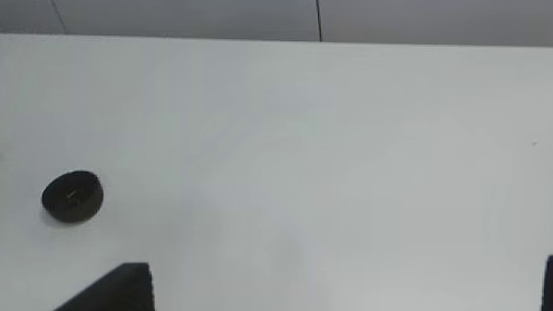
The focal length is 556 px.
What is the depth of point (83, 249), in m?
0.512
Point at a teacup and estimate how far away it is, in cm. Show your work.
Location: (73, 196)
Endpoints: (72, 172), (72, 223)
Apparent size = 223 − 172 = 51 px
Physical size ≈ 5.2 cm
Depth = focal length × physical size ÷ apparent size = 556 × 5.2 ÷ 51 = 56.7 cm
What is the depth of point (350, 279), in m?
0.484
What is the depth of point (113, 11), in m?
0.820
